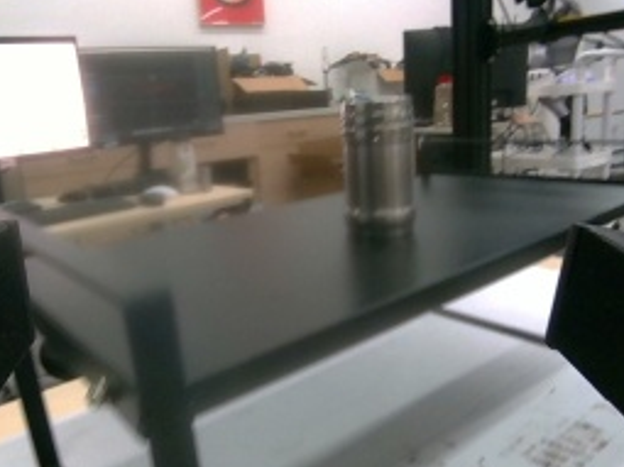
front-most of the can at pixel (378, 157), the point at (282, 59):
The can at pixel (378, 157)
farther from camera (the point at (258, 118) vs the point at (497, 213)):
The point at (258, 118)
the point at (436, 223) or the point at (590, 125) farther away:
The point at (590, 125)
additional distance the point at (79, 57) beyond the point at (140, 426):
139.2 cm
estimated 3D distance, the can at pixel (378, 157) to the point at (140, 426):
20.5 cm
